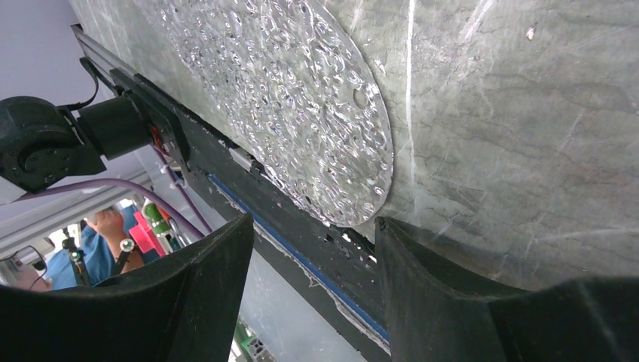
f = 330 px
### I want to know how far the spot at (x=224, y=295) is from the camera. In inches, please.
4.2

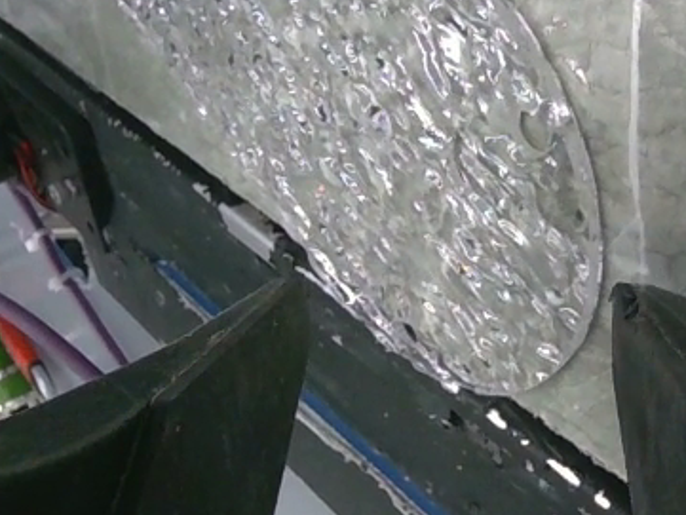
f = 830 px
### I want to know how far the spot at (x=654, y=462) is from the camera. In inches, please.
4.1

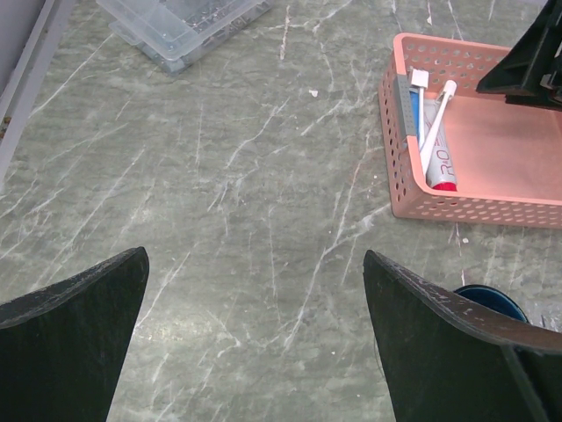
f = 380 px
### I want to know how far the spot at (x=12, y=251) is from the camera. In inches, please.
14.0

